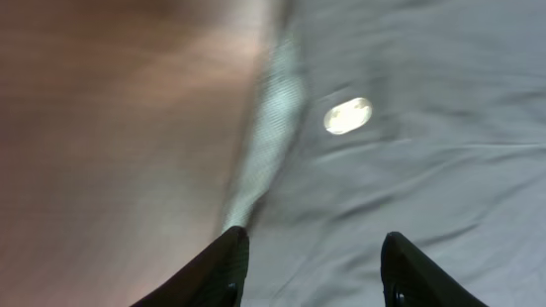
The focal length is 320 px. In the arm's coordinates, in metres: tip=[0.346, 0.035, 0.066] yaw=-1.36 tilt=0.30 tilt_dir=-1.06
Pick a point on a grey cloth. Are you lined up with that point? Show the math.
Grey cloth: pixel (476, 38)
Where the gripper would land: (273, 143)
Offset right in the image ~ 0.112 m
Offset up in the image ~ 0.051 m
Image right, in the arm's axes = (cos(yaw), sin(yaw)) = (cos(-1.36), sin(-1.36)) = (0.209, -0.978)
Image up, in the arm's axes = (-sin(yaw), cos(yaw)) = (0.978, 0.209)
Move = offset right * image right + offset up * image up = 0.112 * (0.209, -0.978) + 0.051 * (0.978, 0.209) = (0.073, -0.099) m
Goal = tip + move = (0.346, 0.035) + (0.073, -0.099) = (0.419, -0.064) m
Length of the move = sqrt(0.073**2 + (-0.099)**2) = 0.123 m
Lined up (within 0.02 m)? 0.123 >= 0.02, so no
